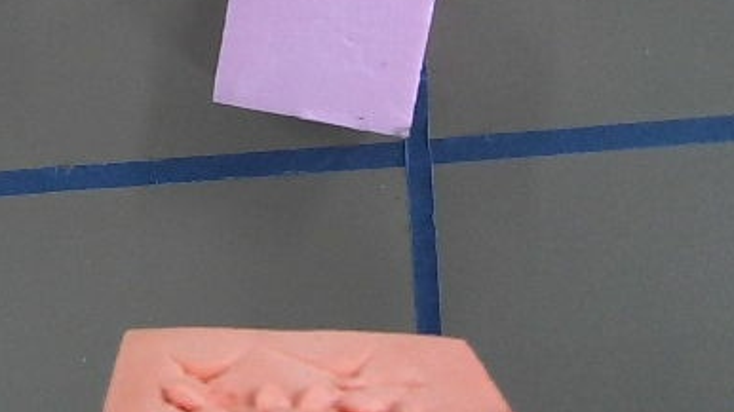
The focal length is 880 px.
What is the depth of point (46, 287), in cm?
34.3
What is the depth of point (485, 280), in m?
0.338
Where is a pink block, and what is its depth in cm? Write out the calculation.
Position in the image: (329, 21)
Endpoints: (228, 7), (426, 42)
Size in the image = √((426 − 228)² + (42 − 7)²) = 201 px
Physical size ≈ 6.2 cm
Distance from the camera = focal length × physical size ÷ size in the image = 880 × 6.2 ÷ 201 = 27.1 cm
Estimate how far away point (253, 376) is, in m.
0.138
